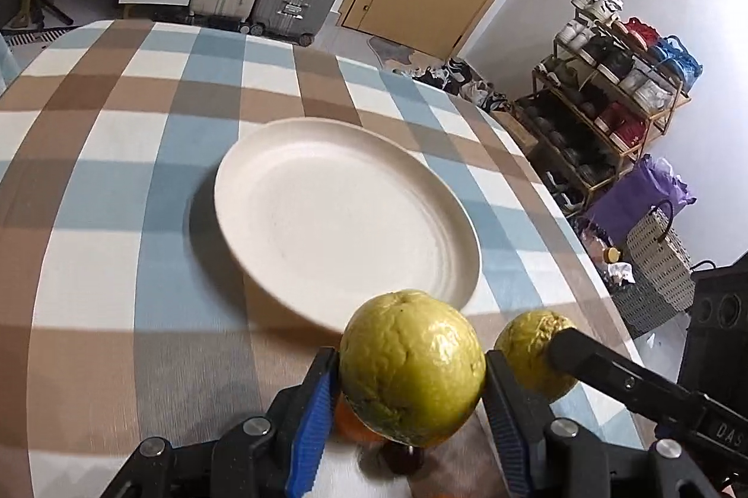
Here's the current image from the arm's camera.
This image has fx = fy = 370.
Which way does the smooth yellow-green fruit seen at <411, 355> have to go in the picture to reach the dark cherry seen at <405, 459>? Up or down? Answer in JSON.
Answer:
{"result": "down"}
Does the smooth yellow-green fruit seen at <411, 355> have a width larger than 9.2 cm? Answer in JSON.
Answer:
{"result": false}
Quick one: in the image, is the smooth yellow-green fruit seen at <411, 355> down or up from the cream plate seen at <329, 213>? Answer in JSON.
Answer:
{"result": "down"}
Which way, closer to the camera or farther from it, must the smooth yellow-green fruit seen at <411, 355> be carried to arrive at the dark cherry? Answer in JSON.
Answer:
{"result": "farther"}
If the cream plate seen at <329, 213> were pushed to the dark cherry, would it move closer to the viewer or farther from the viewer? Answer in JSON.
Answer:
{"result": "closer"}
